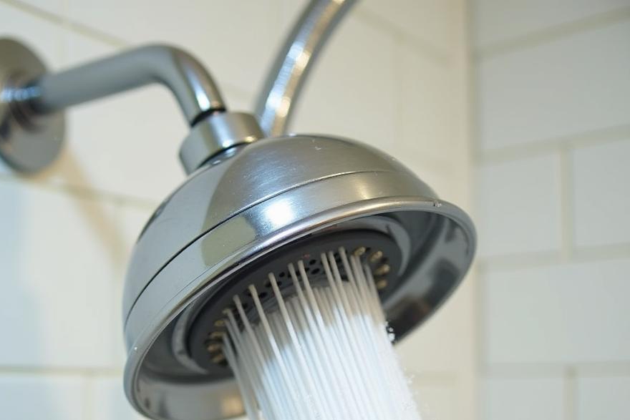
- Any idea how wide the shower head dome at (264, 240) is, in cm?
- From the image, the width of the shower head dome at (264, 240) is estimated at 12.6cm.
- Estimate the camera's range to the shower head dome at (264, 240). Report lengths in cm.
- From the viewpoint of this photo, the shower head dome at (264, 240) is 42.4cm away.
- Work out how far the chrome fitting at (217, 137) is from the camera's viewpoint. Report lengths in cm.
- The distance between the lens and the chrome fitting at (217, 137) is 48.0cm.
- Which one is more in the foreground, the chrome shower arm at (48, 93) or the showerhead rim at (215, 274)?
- In the comparison between the chrome shower arm at (48, 93) and the showerhead rim at (215, 274), the closer to the camera is the showerhead rim.
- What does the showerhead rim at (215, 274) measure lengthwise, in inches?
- The real-world length of the showerhead rim at (215, 274) comes to approximately 5.2in.
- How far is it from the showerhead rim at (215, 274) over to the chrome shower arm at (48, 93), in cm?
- The distance of the showerhead rim at (215, 274) from the chrome shower arm at (48, 93) is about 20.7cm.
